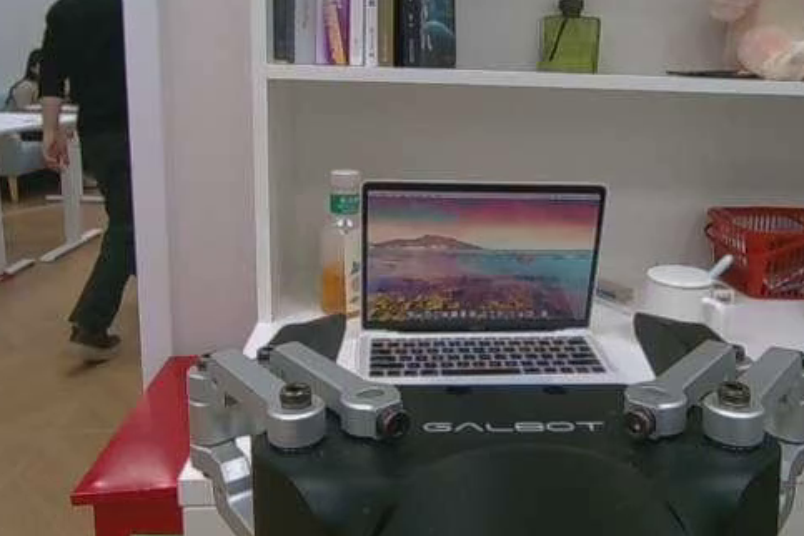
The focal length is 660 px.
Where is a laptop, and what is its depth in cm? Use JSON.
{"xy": [480, 272], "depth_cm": 82.6}
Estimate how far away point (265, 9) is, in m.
0.810
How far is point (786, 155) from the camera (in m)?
1.169
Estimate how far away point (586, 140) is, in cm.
112.4
